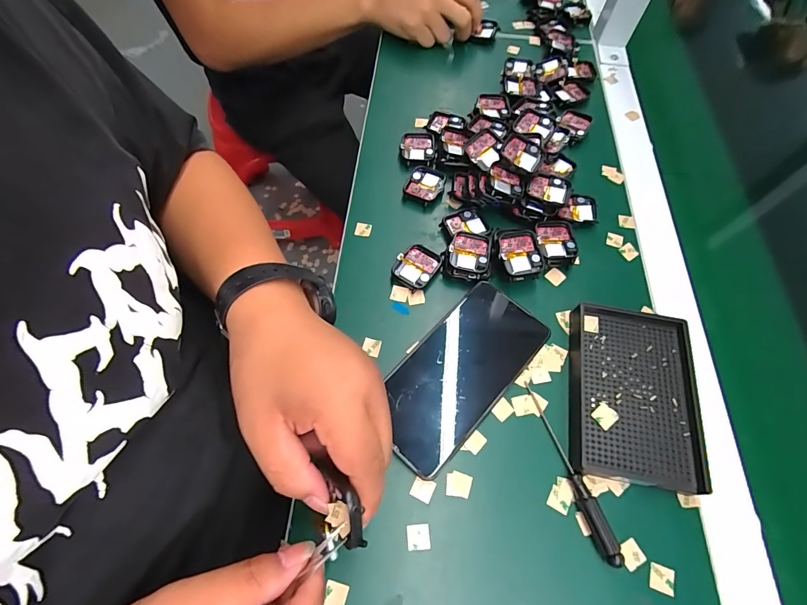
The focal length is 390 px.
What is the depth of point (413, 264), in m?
0.362
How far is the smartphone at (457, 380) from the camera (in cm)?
32.0
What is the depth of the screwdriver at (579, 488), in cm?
28.9
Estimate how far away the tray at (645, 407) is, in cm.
31.5
